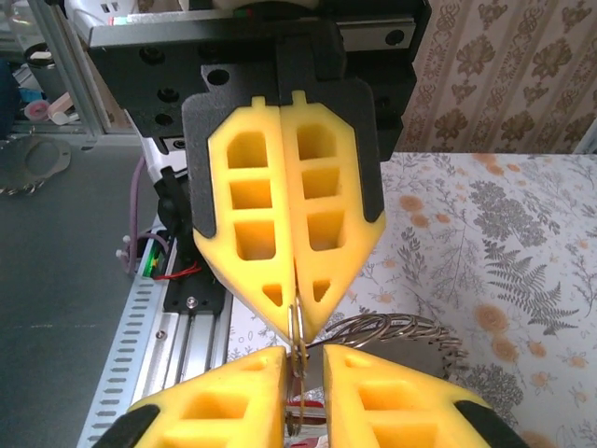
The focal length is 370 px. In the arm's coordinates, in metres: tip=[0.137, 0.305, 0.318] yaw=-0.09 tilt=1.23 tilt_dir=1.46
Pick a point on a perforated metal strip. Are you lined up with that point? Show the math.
Perforated metal strip: pixel (113, 397)
Where the gripper would land, going straight down: (305, 362)
Error right in the image ≈ -0.177 m
Error up in the image ≈ 0.102 m (measured in the arm's xy plane; from this camera angle, the point appears below the landing spot)
Image right, in the arm's axes = (cos(yaw), sin(yaw)) = (cos(-0.09), sin(-0.09)) = (0.996, -0.090)
Image up, in the arm's axes = (-sin(yaw), cos(yaw)) = (0.090, 0.996)
Move = error right · image right + error up · image up = -0.177 · (0.996, -0.090) + 0.102 · (0.090, 0.996) = (-0.167, 0.118) m
New position = tip + move = (0.137, 0.305) + (-0.167, 0.118) = (-0.030, 0.423) m
Length of the move = √((-0.167)² + 0.118²) = 0.204 m
Lined up (within 0.02 m)? 0.204 ≥ 0.02, so no
